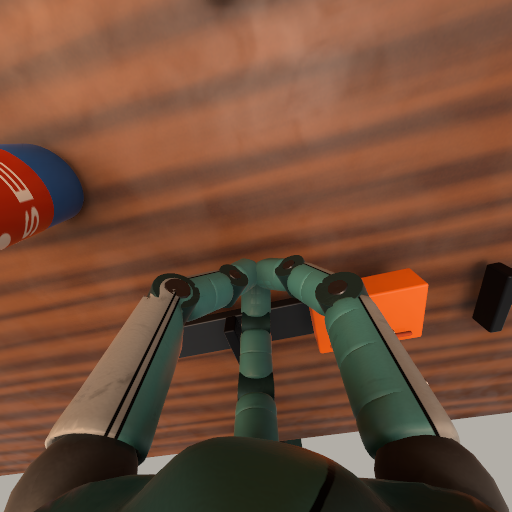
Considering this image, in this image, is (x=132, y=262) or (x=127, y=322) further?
(x=132, y=262)

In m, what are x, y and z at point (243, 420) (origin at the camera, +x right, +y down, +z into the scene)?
(-0.006, 0.073, 0.097)

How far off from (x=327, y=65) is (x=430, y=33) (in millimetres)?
64

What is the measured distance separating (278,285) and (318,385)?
10.82 inches

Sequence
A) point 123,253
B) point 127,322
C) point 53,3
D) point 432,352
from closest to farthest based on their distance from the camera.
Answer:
point 127,322
point 53,3
point 123,253
point 432,352

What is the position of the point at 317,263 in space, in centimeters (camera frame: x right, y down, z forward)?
(6.1, 0.7, 21.8)

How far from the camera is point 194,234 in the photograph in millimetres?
202

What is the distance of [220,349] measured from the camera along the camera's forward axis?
0.858ft

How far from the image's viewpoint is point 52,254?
0.697 feet

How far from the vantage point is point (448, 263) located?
0.218 meters

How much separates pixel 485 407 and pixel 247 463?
533 mm

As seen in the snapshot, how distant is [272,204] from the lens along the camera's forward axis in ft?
0.620

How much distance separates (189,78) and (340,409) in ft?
1.493

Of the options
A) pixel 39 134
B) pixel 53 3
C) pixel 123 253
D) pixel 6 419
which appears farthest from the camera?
pixel 6 419

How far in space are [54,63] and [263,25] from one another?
13.9 cm

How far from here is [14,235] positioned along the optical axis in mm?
134

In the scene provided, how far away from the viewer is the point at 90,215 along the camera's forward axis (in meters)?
0.194

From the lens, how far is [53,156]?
163mm

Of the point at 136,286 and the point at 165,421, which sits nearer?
the point at 136,286

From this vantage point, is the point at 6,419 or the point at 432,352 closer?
the point at 432,352

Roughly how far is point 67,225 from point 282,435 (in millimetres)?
456

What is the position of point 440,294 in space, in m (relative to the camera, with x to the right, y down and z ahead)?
(0.200, 0.042, 0.237)

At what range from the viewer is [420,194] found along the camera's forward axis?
185mm
